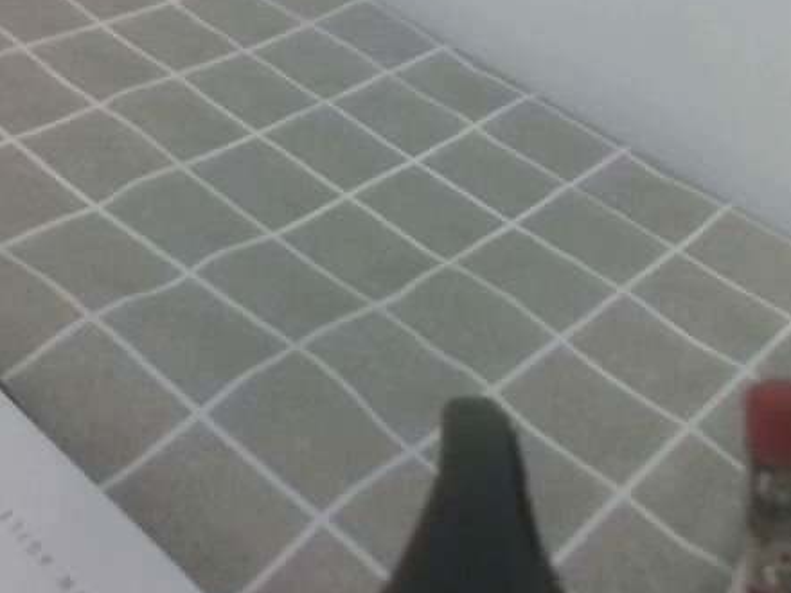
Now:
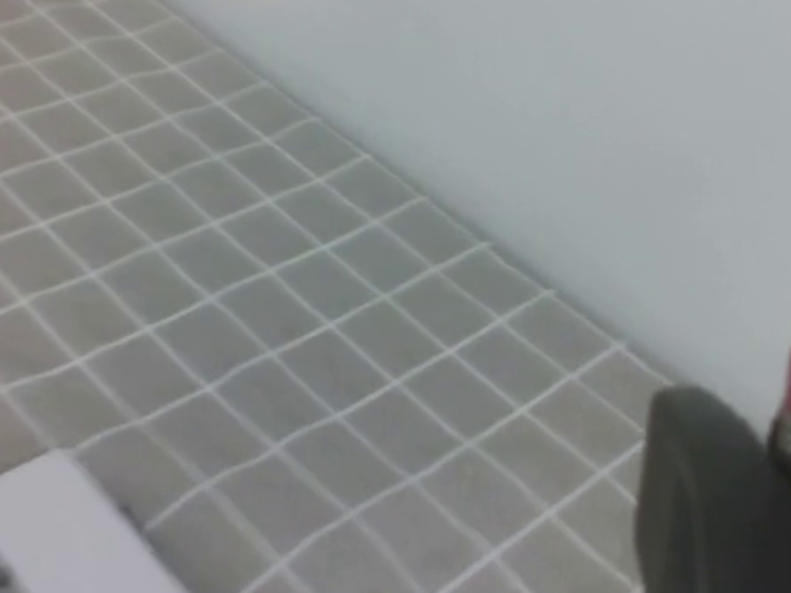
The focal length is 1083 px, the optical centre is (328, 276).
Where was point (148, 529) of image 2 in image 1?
[8, 376]
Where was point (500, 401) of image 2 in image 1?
[484, 214]
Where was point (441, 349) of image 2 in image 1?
[403, 159]
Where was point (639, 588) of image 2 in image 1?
[689, 423]
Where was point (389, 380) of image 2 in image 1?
[338, 193]
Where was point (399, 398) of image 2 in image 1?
[353, 212]
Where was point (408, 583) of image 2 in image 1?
[381, 429]
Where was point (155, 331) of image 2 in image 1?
[22, 142]
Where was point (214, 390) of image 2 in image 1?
[104, 208]
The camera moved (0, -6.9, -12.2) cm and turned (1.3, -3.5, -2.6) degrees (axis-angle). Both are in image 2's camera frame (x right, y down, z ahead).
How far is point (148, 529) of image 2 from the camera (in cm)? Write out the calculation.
Same point in image 1: (8, 376)
Lens distortion: small
Corrected for the turn = (8, 376) rotated by (-1.3, 3.5, 2.6) degrees = (73, 386)
Shift in y = 386 - 529 = -143 px
Pixels from centre = 386 - 276 = 110 px
Depth = (focal length * move down - pixels from centre * move ahead) / shift = (1083 * (-6.9) - 110 * (-12.2)) / (-143) = (-7472.7 - (-1342)) / (-143) = -6130.7 / (-143) = 42.9 cm
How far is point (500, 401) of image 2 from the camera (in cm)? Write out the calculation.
Same point in image 1: (484, 214)
Lens distortion: small
Corrected for the turn = (484, 214) rotated by (-1.3, 3.5, 2.6) degrees = (554, 247)
Shift in y = 247 - 401 = -154 px
Pixels from centre = 247 - 276 = -29 px
Depth = (focal length * move down - pixels from centre * move ahead) / shift = (1083 * (-6.9) - (-29) * (-12.2)) / (-154) = (-7472.7 - 353.8) / (-154) = -7826.5 / (-154) = 50.8 cm
